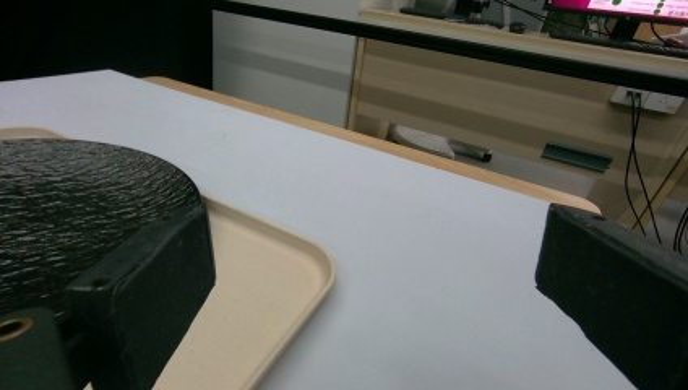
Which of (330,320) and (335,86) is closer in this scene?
(330,320)

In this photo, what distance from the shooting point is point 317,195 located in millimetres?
339

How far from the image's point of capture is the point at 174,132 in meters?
0.429

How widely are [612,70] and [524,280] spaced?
900 millimetres

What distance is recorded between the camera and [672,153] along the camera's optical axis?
111.0 centimetres

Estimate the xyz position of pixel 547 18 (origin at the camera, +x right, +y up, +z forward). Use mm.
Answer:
(877, 754, 1502)

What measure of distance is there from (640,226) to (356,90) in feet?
3.848

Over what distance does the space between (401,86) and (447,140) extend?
27.26 inches

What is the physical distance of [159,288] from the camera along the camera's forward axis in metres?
0.068

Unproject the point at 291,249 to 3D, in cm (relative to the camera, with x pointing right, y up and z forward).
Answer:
(-3.8, -4.0, 26.0)

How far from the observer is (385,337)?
209mm

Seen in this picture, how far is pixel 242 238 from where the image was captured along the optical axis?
0.267 meters

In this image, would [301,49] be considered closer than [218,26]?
Yes

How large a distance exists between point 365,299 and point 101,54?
1.443 meters

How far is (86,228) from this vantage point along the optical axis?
0.786ft

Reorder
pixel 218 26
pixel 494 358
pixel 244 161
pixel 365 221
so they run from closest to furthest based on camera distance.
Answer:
pixel 494 358 → pixel 365 221 → pixel 244 161 → pixel 218 26

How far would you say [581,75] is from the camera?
0.908 m

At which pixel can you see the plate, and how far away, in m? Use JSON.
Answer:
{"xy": [72, 195], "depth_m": 0.265}
